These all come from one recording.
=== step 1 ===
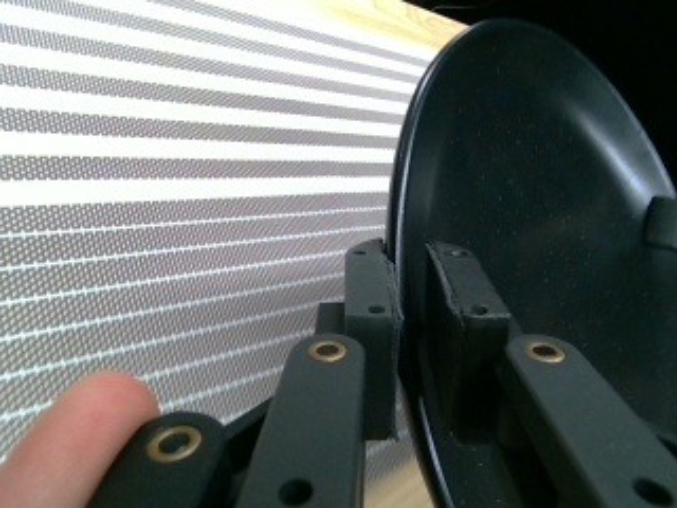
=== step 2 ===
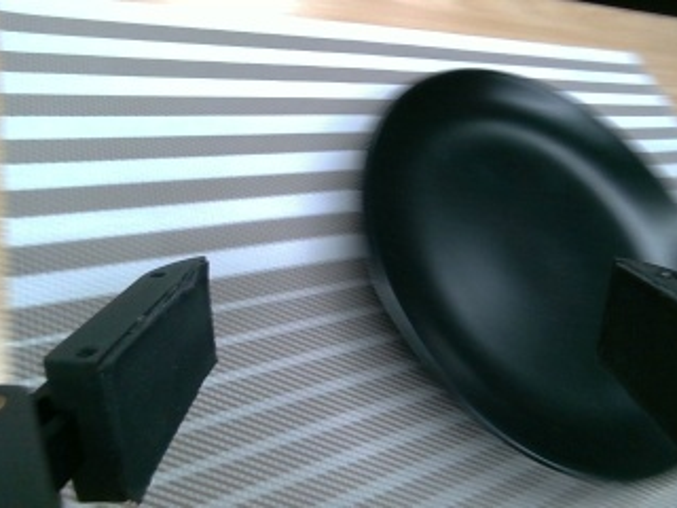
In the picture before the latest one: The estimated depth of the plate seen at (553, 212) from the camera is 19.1 cm.
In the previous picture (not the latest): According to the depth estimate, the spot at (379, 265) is 9.5 cm from the camera.
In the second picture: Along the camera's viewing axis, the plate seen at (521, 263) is 22.6 cm out.
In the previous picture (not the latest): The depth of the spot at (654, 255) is 20.8 cm.
